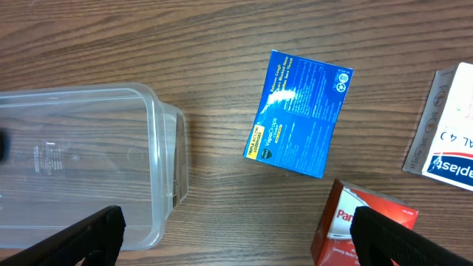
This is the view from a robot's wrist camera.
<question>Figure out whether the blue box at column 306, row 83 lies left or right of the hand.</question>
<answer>The answer is right.</answer>
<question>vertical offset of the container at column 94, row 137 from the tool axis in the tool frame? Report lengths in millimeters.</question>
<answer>Move 60 millimeters down.</answer>
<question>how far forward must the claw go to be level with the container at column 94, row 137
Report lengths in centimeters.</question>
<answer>19.9 centimeters forward.</answer>
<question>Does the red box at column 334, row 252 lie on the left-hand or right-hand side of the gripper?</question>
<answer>Right, I think.</answer>
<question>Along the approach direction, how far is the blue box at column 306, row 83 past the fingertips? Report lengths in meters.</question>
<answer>Something like 0.162 meters.</answer>
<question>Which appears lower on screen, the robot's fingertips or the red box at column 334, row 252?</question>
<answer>The red box at column 334, row 252 is lower in the shot.</answer>
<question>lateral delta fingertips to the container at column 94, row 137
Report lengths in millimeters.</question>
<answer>From here, 179 millimeters left.</answer>
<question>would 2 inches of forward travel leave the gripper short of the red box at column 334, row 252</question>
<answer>yes</answer>
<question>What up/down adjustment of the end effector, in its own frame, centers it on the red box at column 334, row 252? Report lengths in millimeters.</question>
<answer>You'd move 131 millimeters down.</answer>
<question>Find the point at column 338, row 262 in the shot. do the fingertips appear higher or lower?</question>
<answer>The fingertips are higher in the shot.</answer>
